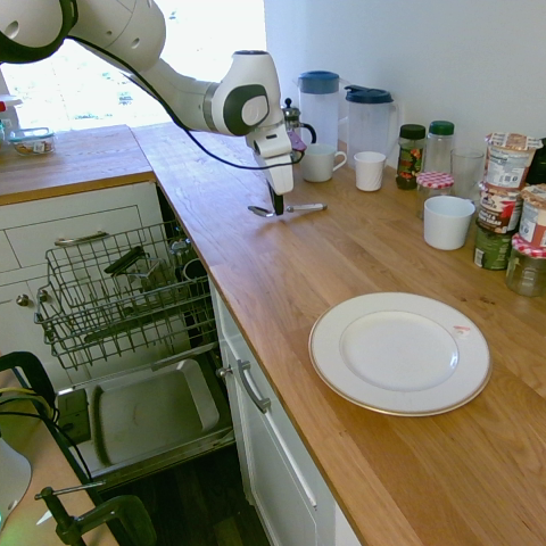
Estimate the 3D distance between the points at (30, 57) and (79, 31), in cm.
12.4
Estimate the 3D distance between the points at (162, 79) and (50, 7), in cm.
33.2
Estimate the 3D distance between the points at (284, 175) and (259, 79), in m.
0.18
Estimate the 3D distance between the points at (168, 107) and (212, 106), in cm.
9.5
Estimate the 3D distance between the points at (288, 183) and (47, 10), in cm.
50.1
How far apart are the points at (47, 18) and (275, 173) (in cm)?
47.2
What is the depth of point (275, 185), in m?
0.87
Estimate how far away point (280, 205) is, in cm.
99.6
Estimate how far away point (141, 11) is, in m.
0.55
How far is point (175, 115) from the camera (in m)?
0.80
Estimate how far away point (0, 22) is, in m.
0.39
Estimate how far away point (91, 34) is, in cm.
52.7
